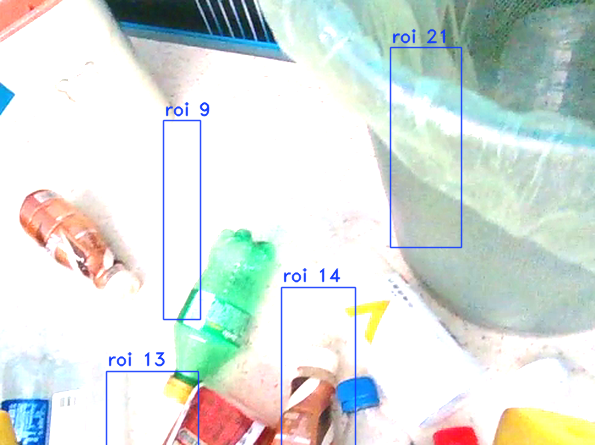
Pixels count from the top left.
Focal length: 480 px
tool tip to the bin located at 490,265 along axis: 17.0 cm
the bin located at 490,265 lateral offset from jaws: right 13.4 cm
